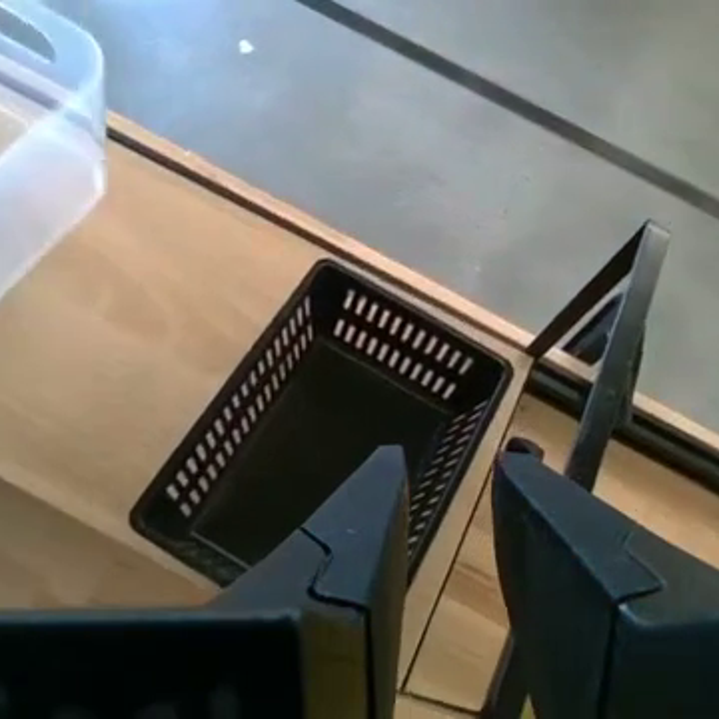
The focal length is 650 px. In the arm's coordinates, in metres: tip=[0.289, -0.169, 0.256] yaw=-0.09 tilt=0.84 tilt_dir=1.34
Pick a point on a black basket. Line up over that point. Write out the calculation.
Black basket: pixel (360, 378)
Where the gripper would land: (338, 612)
Error right in the image ≈ 0.007 m
Error up in the image ≈ 0.124 m
Image right, in the arm's axes = (cos(yaw), sin(yaw)) = (cos(-0.09), sin(-0.09)) = (0.996, -0.090)
Image up, in the arm's axes = (-sin(yaw), cos(yaw)) = (0.090, 0.996)
Move = error right × image right + error up × image up = 0.007 × (0.996, -0.090) + 0.124 × (0.090, 0.996) = (0.018, 0.123) m
New position = tip + move = (0.289, -0.169) + (0.018, 0.123) = (0.307, -0.046) m
Distance to move = √(0.018² + 0.123²) = 0.124 m
Lined up already (within 0.02 m)? 0.124 ≥ 0.02, so no
